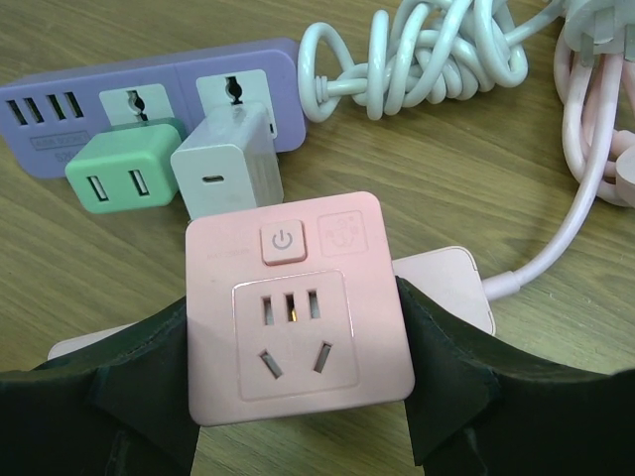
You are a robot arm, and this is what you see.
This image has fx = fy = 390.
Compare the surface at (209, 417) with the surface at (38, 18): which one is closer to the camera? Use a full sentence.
For the surface at (209, 417) versus the surface at (38, 18), closer to the camera is the surface at (209, 417).
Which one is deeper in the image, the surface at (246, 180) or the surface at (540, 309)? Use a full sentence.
Of the surface at (540, 309) and the surface at (246, 180), the more distant from the viewpoint is the surface at (540, 309).
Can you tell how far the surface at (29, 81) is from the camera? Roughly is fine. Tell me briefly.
The surface at (29, 81) is at a depth of 184mm.
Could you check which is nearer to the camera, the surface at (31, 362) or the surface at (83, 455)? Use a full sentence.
Between the surface at (31, 362) and the surface at (83, 455), the one that comes first in depth is the surface at (83, 455).
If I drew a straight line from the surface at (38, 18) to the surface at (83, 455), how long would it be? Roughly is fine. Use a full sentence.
The 3D distance between the surface at (38, 18) and the surface at (83, 455) comes to 289mm.
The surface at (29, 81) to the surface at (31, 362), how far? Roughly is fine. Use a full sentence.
The Euclidean distance from the surface at (29, 81) to the surface at (31, 362) measures 140mm.
